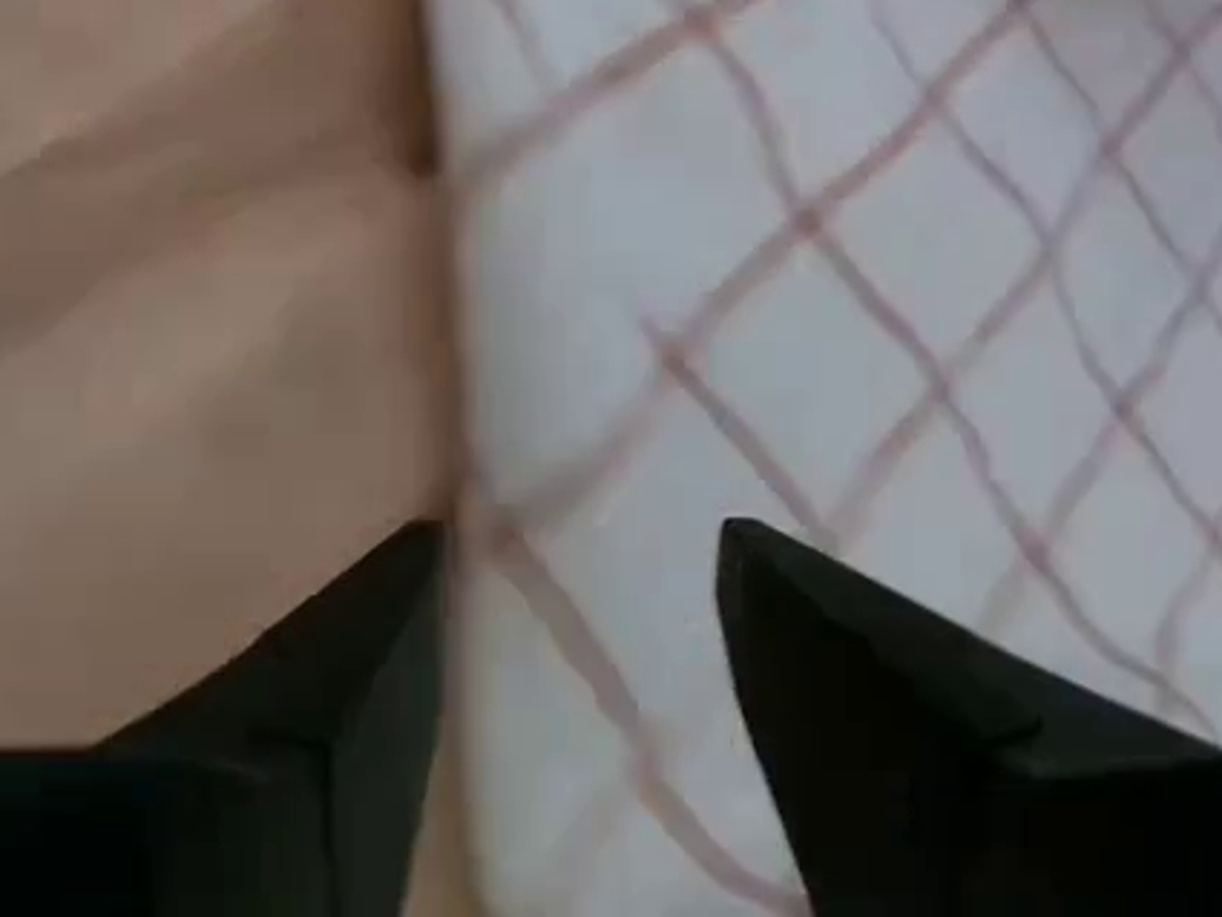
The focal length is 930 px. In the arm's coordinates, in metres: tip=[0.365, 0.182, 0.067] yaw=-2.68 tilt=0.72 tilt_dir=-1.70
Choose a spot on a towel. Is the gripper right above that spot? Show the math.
Towel: pixel (938, 288)
Where the gripper would land: (408, 593)
Offset right in the image ≈ 0.142 m
Offset up in the image ≈ 0.079 m
Image right, in the arm's axes = (cos(yaw), sin(yaw)) = (cos(-2.68), sin(-2.68)) = (-0.895, -0.445)
Image up, in the arm's axes = (-sin(yaw), cos(yaw)) = (0.445, -0.895)
Move = offset right × image right + offset up × image up = 0.142 × (-0.895, -0.445) + 0.079 × (0.445, -0.895) = (-0.092, -0.134) m
Goal = tip + move = (0.365, 0.182) + (-0.092, -0.134) = (0.273, 0.048) m
Distance to move = √((-0.092)² + (-0.134)²) = 0.163 m
Lined up (within 0.02 m)? 0.163 ≥ 0.02, so no
